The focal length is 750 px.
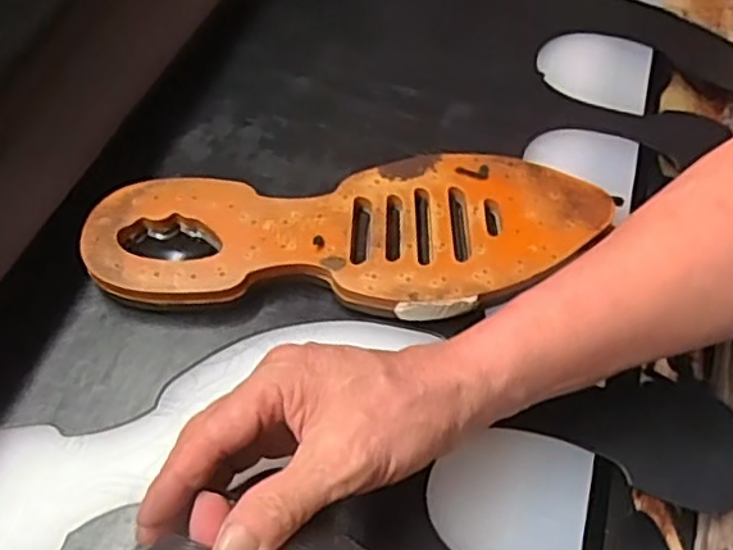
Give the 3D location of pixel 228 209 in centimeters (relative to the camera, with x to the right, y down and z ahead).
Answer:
(-8.1, -3.8, 44.5)

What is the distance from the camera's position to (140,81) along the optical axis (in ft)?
1.75

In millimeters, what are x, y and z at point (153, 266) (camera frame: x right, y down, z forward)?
(-119, -5, 422)

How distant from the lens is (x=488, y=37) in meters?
0.56

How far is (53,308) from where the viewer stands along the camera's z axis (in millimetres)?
527

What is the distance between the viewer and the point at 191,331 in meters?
0.43

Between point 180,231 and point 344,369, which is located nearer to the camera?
point 344,369

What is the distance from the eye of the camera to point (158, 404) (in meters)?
0.40

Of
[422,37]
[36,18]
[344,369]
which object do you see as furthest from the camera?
[422,37]

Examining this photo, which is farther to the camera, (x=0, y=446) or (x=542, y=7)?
(x=542, y=7)

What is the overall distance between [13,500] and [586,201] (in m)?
0.35

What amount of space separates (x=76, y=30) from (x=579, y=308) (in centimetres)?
37.8

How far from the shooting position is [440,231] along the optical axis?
0.43 m

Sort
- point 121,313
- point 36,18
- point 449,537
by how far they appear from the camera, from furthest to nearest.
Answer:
point 36,18, point 121,313, point 449,537

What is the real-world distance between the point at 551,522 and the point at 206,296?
21.6 cm

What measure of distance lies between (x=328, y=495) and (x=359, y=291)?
0.14 m

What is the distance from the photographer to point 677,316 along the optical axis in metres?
0.34

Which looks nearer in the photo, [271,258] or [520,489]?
[520,489]

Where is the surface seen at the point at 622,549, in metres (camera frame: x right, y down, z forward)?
(0.152, 0.163, 0.444)

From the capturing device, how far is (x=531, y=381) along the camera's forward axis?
33.0 centimetres

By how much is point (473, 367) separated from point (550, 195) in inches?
6.35

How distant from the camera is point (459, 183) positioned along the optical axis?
1.481ft

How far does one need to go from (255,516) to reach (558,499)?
0.522 feet
